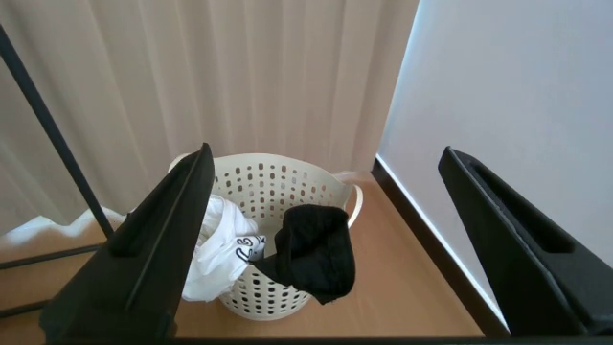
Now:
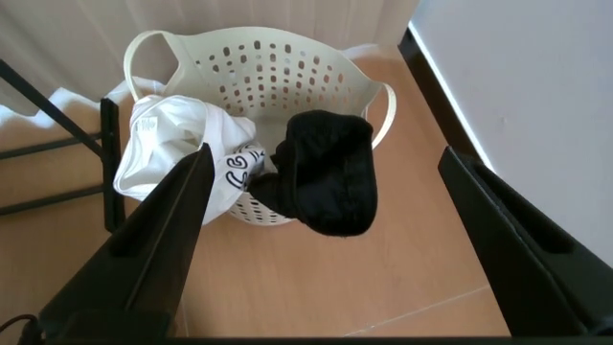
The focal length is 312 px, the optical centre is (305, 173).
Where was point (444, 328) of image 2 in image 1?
out of view
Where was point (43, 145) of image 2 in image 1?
[69, 250]
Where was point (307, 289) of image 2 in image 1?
out of view
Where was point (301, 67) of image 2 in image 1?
[293, 182]
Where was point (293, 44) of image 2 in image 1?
[288, 165]
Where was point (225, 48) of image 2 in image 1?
[237, 168]
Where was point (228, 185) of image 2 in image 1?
[237, 258]
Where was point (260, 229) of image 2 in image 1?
[257, 326]
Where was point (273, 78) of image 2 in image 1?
[272, 192]
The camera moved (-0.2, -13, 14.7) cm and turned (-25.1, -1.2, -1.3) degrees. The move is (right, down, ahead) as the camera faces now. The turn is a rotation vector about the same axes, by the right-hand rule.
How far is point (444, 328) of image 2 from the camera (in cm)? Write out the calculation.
Same point in image 1: out of view, so can't triangulate
Estimated depth: about 75.0 cm
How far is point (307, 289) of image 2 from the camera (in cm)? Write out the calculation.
Same point in image 1: out of view, so can't triangulate
Estimated depth: about 75.9 cm
